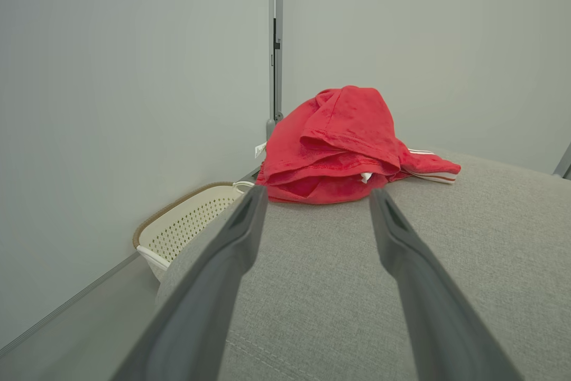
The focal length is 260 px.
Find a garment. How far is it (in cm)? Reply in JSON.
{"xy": [337, 148], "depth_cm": 30.8}
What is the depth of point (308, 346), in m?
0.21
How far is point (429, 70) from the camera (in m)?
0.78
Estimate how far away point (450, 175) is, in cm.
39.9
